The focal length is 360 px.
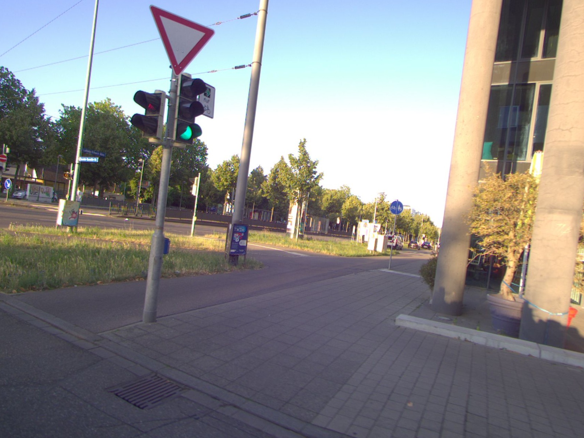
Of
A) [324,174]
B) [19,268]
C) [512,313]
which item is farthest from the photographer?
[324,174]

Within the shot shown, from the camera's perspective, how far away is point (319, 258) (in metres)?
16.8

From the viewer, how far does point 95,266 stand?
7.00m

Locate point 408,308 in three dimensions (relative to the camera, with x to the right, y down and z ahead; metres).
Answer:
(2.53, 1.86, 7.72)

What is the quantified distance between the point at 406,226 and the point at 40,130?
53820 millimetres

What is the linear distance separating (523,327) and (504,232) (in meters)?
1.57

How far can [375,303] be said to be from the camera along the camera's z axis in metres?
7.72

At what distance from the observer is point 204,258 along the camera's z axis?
36.5ft

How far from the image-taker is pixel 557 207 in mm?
5467

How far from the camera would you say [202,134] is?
183 inches

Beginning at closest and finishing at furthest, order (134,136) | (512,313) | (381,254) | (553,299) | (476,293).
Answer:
(553,299)
(512,313)
(476,293)
(381,254)
(134,136)

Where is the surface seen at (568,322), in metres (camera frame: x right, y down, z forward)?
(4.24, 1.52, 5.44)

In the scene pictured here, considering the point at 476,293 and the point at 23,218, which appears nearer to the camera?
the point at 476,293

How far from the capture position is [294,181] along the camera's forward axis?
23.9 m

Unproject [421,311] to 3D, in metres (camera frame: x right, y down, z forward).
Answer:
(2.70, 1.86, 7.43)

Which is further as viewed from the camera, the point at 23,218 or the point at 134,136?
the point at 134,136

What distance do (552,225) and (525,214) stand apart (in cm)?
81

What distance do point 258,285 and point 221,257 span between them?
11.7ft

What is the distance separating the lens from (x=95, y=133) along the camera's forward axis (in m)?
50.3

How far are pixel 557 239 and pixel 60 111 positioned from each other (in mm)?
68786

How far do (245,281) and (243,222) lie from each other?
261 centimetres

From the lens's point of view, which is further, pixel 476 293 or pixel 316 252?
pixel 316 252

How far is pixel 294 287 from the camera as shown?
28.3 feet
